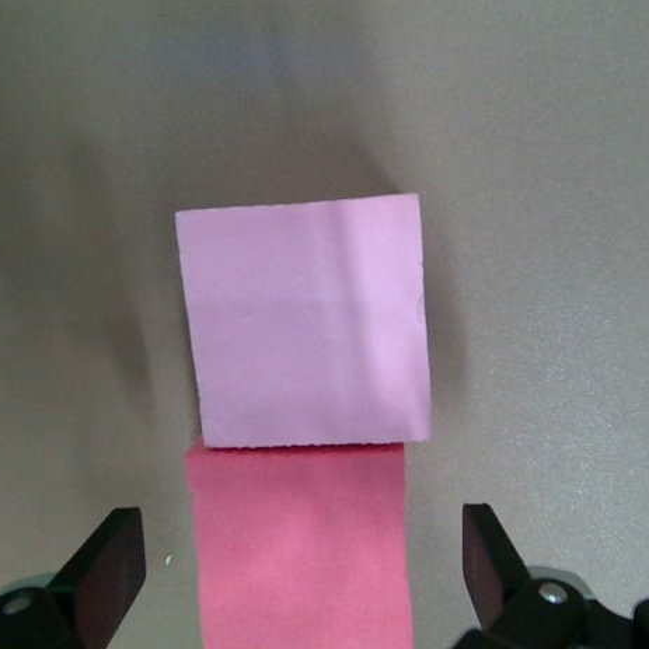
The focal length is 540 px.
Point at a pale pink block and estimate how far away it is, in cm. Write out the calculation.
Position in the image: (303, 295)
Endpoints: (297, 205), (311, 443)
Span in the image = sqrt((311 - 297)^2 + (443 - 205)^2) = 238 px
Actual span: about 6.0 cm
Distance = focal length * actual span / span in the image = 540 * 6.0 / 238 = 13.6 cm
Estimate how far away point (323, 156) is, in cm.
18.4
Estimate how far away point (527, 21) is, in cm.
17.0
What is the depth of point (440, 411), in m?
0.195
